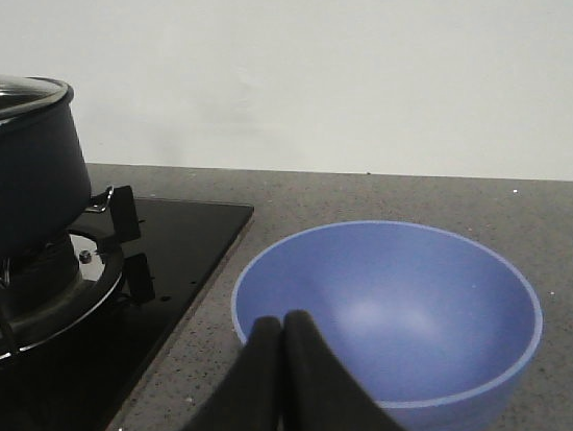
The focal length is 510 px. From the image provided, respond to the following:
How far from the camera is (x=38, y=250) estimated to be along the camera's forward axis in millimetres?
355

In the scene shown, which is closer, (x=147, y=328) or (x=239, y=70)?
(x=147, y=328)

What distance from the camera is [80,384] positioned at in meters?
0.309

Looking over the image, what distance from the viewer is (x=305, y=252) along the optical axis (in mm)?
330

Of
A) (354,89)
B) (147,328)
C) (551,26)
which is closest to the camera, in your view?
(147,328)

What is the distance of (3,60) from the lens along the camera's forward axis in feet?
2.048

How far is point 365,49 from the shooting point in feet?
1.711

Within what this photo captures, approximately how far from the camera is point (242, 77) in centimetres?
56.4

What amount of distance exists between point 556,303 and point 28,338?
0.356m

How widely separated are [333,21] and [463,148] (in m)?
0.189

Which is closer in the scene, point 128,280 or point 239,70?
point 128,280

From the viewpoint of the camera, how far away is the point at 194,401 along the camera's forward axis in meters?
0.297

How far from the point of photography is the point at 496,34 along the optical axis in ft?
1.602

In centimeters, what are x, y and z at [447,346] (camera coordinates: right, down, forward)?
(9.2, 7.5, 29.5)

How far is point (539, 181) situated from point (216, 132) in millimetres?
357

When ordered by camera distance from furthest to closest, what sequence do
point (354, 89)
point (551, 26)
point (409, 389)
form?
point (354, 89), point (551, 26), point (409, 389)

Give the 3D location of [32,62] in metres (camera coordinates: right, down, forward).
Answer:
(-0.305, -0.184, 0.616)

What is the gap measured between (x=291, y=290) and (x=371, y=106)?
292 mm

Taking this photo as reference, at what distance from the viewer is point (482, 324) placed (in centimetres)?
27.6

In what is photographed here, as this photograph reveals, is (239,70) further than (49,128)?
Yes

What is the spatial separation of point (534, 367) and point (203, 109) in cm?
43.3

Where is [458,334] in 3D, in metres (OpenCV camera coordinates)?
(0.098, 0.067, 0.292)

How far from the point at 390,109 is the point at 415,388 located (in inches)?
13.11
